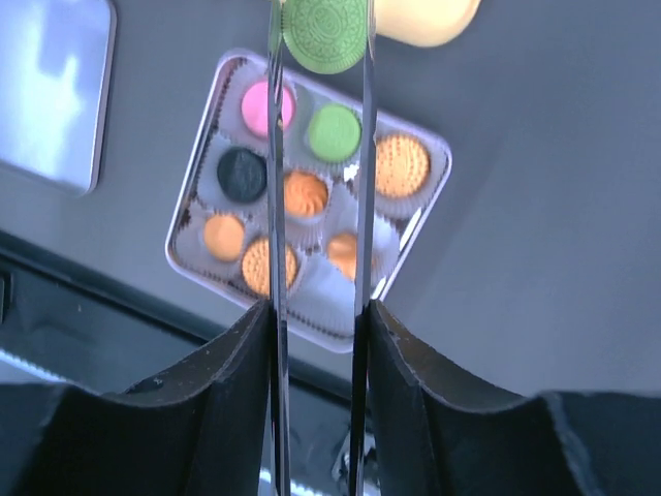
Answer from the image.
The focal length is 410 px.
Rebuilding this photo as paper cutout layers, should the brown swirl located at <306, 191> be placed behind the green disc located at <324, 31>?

yes

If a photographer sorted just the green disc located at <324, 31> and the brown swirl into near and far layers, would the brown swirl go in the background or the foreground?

the background

